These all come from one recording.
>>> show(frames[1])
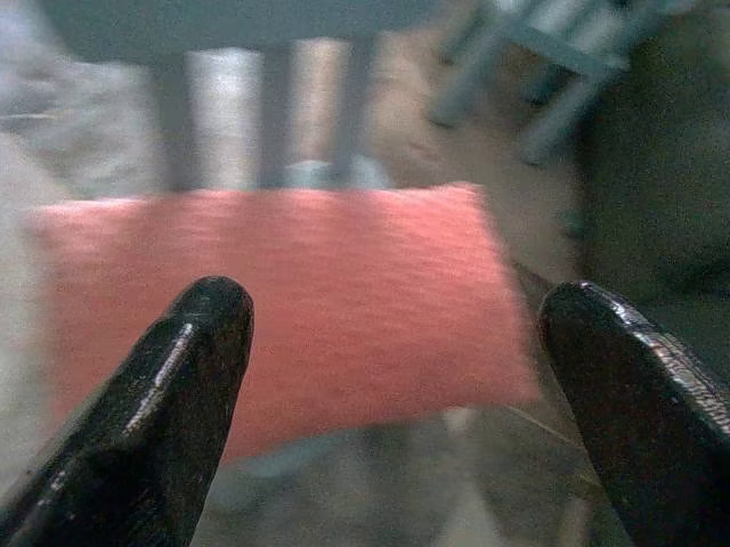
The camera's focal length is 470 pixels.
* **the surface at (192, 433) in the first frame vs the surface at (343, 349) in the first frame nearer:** The surface at (192, 433) in the first frame.
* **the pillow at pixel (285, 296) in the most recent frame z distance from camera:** 36.1 cm.
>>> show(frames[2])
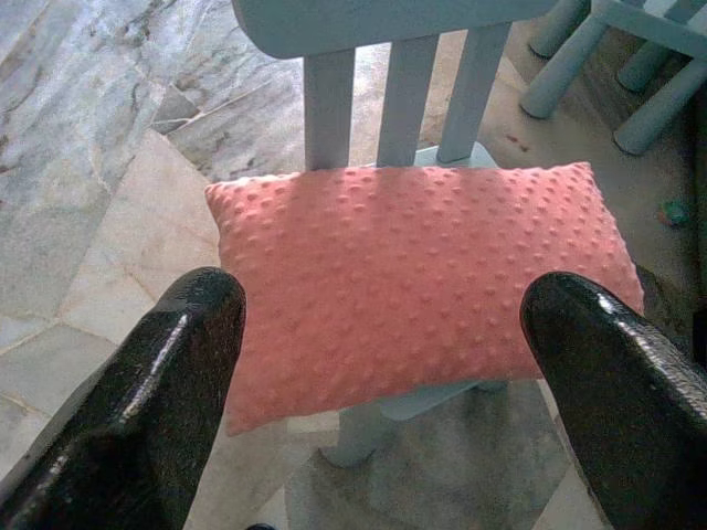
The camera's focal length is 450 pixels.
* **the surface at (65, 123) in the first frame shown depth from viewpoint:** 80.1 cm.
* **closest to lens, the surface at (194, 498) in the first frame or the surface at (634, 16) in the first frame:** The surface at (194, 498) in the first frame.
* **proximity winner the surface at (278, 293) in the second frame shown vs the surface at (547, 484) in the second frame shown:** The surface at (278, 293) in the second frame shown.
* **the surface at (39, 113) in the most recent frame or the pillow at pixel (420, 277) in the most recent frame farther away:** The surface at (39, 113) in the most recent frame.
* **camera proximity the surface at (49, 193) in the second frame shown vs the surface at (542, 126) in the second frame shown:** The surface at (49, 193) in the second frame shown.
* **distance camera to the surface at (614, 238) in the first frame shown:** 88.4 cm.
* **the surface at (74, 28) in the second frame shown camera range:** 94.1 cm.
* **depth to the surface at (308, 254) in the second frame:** 38.0 cm.
